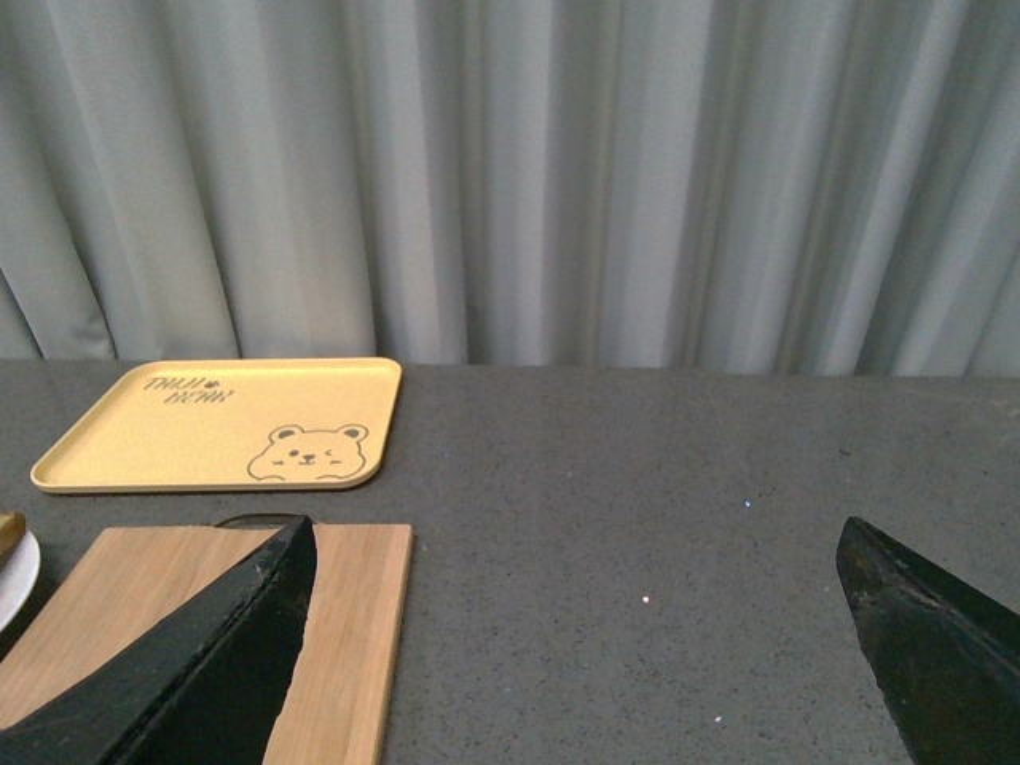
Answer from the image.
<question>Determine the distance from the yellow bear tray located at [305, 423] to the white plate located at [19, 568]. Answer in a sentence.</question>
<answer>It's about 260 mm.</answer>
